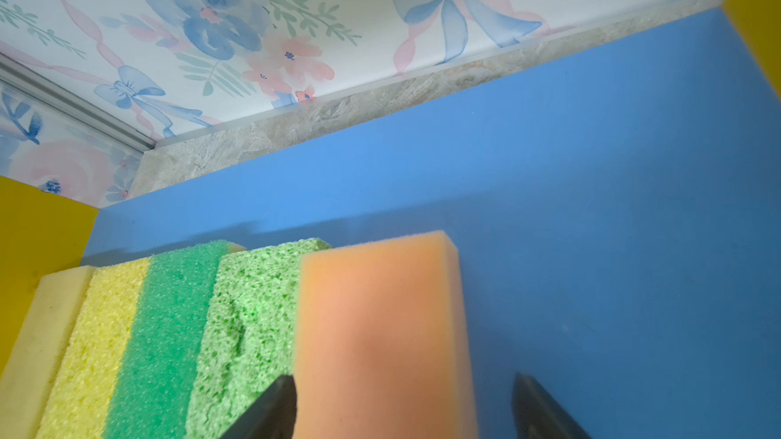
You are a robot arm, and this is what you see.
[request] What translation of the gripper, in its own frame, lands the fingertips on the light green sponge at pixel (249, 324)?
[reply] Left: 3.1 in, down: 1.0 in, forward: 2.1 in.
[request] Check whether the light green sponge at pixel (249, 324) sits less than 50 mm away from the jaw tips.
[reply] No.
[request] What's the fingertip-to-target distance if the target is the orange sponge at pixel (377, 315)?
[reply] 1.2 in.
